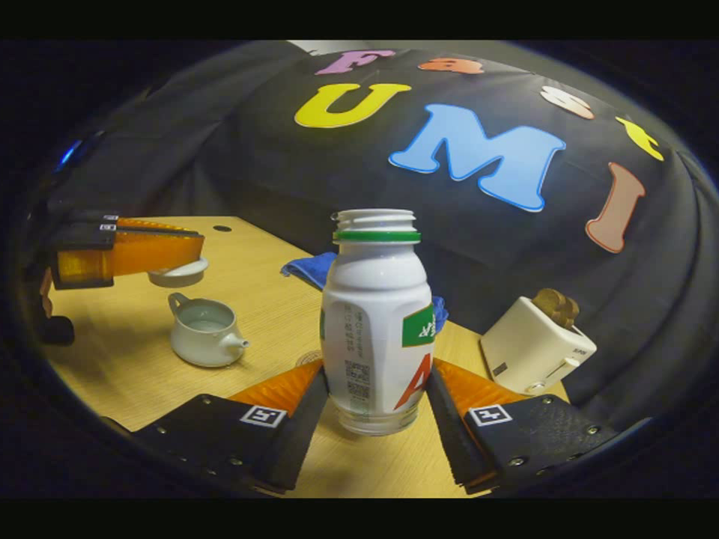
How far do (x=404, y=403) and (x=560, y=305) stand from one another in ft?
1.169

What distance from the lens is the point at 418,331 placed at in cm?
10.4

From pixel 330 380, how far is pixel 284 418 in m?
0.052

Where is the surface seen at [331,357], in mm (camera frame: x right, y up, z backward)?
(-14, -48, -113)

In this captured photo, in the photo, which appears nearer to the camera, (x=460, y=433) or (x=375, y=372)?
(x=460, y=433)

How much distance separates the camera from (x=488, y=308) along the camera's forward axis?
482 mm

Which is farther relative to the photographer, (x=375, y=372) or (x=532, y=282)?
(x=532, y=282)

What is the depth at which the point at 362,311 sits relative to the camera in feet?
0.322

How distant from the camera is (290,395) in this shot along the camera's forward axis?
0.303ft

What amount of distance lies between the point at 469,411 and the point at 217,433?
89mm

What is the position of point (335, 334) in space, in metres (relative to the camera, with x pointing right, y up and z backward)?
(-0.011, -0.033, -0.108)

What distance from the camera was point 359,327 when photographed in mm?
100

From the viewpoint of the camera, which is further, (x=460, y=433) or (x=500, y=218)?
(x=500, y=218)

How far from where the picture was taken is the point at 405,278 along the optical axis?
0.100m

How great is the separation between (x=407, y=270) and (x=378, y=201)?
1.605 feet

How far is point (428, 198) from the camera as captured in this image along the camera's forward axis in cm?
50.4

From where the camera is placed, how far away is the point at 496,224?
0.447m

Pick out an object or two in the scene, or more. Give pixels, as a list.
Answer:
- water bottle [376, 321]
- desk [142, 367]
- teapot [204, 340]
